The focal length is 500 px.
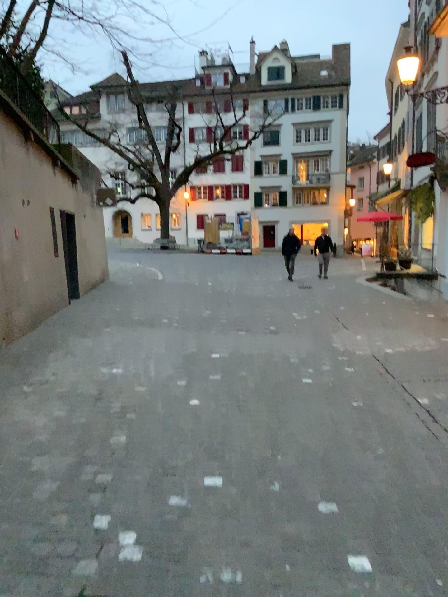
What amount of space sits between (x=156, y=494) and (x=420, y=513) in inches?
53.0

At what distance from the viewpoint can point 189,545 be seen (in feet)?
7.13

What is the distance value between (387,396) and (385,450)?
3.90 feet

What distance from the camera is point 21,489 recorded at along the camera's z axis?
8.69 feet

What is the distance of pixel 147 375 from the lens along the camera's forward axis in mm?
4852

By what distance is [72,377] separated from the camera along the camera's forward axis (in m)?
4.74

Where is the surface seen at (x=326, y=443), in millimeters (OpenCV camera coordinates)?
(696, 1016, 3326)

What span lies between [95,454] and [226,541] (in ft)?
3.88

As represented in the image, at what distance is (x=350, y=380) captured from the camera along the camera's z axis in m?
4.80

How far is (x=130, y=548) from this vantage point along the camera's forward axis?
7.07 ft

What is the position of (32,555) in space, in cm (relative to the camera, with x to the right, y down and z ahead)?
(-81, 112, 210)

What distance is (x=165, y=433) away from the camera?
11.3 ft

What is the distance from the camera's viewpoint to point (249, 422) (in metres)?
3.69

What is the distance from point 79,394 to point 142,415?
0.78m

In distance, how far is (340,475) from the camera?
287cm

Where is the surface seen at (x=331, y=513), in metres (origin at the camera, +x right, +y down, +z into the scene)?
(0.54, 1.10, 2.47)
